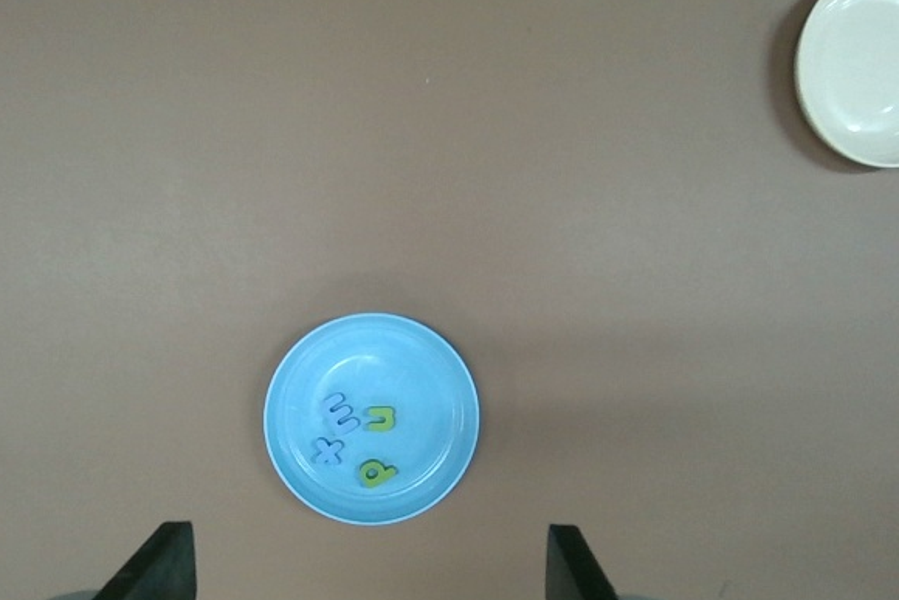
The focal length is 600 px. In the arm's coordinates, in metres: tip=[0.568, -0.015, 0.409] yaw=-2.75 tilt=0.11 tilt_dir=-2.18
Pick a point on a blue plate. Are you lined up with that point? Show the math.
Blue plate: at (369, 402)
Going straight down, the gripper lands at: (359, 385)
Error right in the picture ~ 0.011 m
Error up in the picture ~ -0.016 m
Picture right, in the arm's axes = (cos(yaw), sin(yaw)) = (cos(-2.75), sin(-2.75)) = (-0.924, -0.382)
Picture up, in the arm's axes = (-sin(yaw), cos(yaw)) = (0.382, -0.924)
Move = error right * picture right + error up * picture up = 0.011 * (-0.924, -0.382) + (-0.016) * (0.382, -0.924) = (-0.016, 0.011) m
Goal = tip + move = (0.568, -0.015) + (-0.016, 0.011) = (0.552, -0.004) m
Distance to move = sqrt((-0.016)**2 + 0.011**2) = 0.019 m
Lined up (within 0.02 m)? 0.019 < 0.02, so yes
